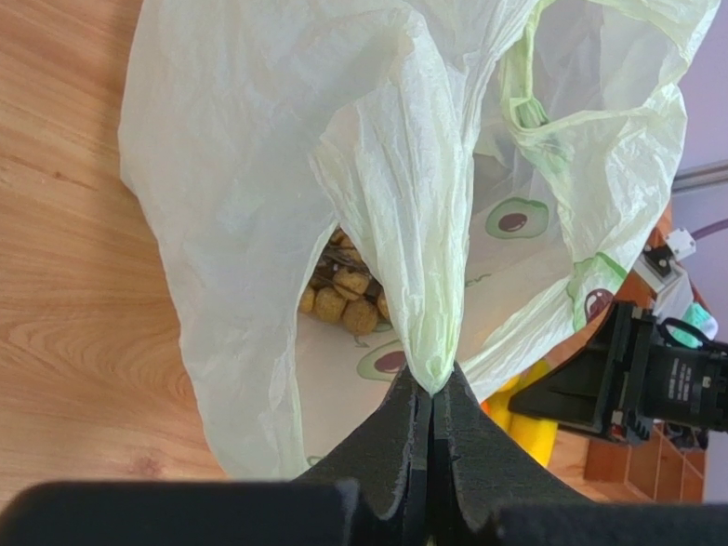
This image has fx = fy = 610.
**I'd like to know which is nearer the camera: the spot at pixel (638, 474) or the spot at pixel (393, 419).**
the spot at pixel (393, 419)

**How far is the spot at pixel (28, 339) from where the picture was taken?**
approx. 31 cm

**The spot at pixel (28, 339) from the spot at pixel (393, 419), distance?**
approx. 26 cm

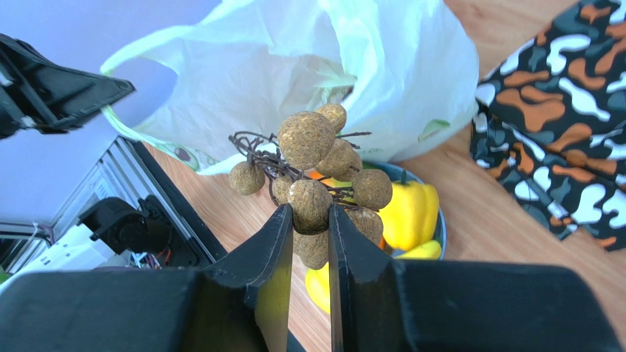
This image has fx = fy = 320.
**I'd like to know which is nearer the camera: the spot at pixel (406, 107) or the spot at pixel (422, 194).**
the spot at pixel (406, 107)

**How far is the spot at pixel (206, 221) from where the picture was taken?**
approx. 60 cm

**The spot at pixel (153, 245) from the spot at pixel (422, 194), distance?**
approx. 46 cm

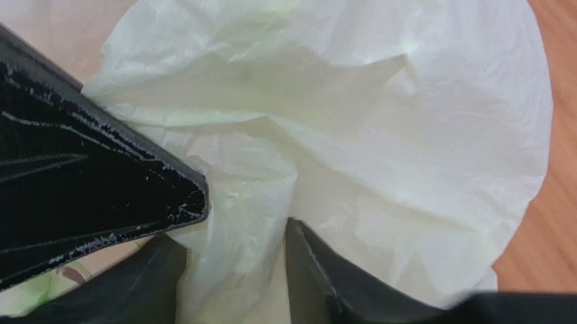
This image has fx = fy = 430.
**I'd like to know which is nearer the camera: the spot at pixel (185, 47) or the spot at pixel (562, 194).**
the spot at pixel (185, 47)

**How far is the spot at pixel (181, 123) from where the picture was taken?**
approx. 11 cm

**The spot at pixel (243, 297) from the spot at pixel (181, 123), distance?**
approx. 5 cm

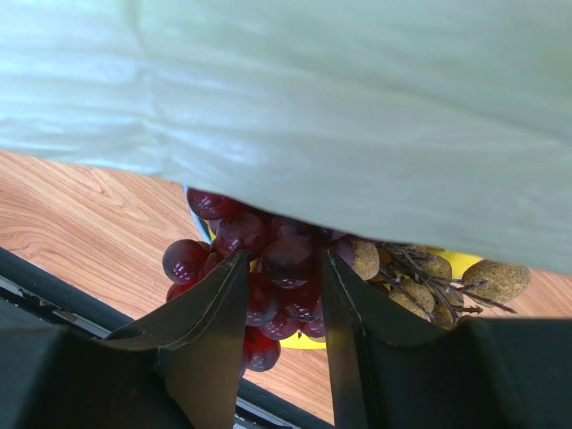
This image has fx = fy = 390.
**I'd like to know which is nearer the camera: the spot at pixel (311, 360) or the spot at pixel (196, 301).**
the spot at pixel (196, 301)

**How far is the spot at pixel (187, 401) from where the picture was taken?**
approx. 6 cm

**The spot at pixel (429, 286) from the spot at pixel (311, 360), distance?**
approx. 20 cm

